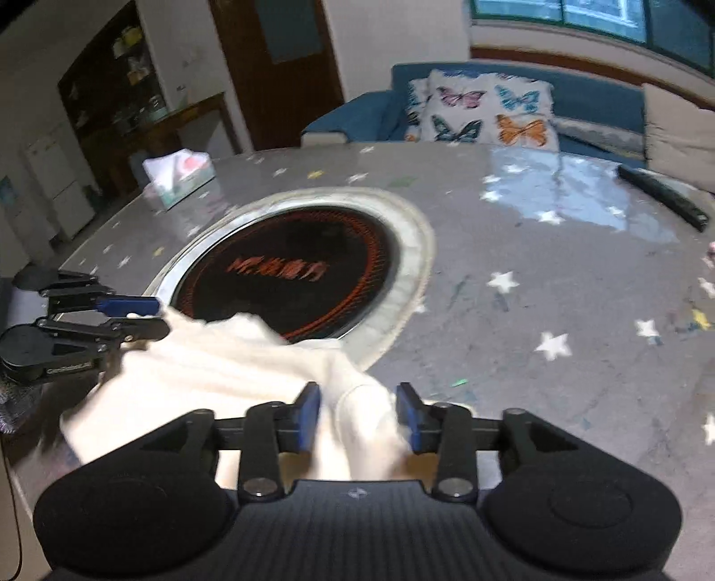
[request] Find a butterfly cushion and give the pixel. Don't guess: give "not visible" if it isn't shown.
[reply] column 486, row 111
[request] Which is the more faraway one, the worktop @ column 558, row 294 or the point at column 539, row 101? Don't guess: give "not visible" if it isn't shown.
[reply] the point at column 539, row 101
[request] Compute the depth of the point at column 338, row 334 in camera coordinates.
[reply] approximately 23.9 centimeters
